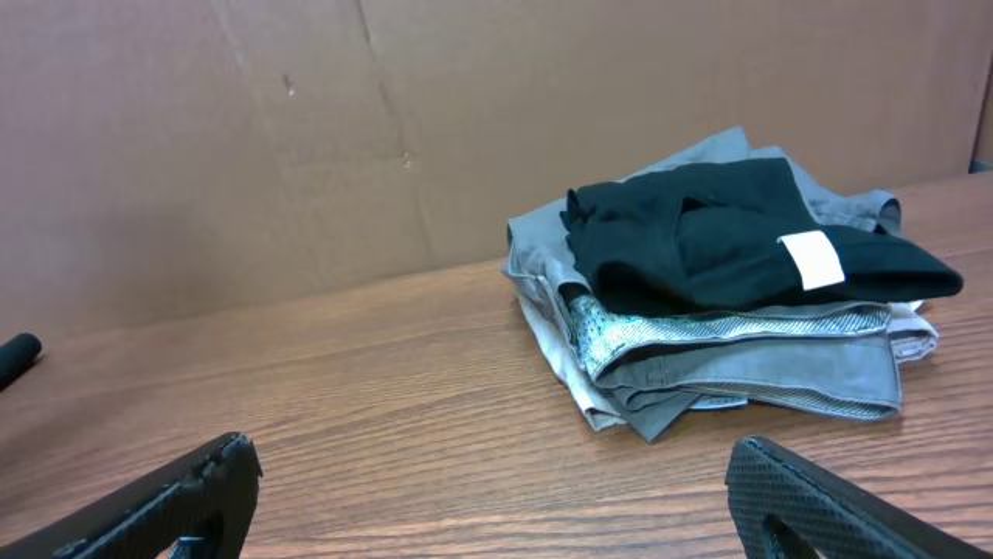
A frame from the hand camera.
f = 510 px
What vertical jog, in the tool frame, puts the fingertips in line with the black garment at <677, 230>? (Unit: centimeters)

down: 4.3

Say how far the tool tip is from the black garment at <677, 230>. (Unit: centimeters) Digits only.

28.8

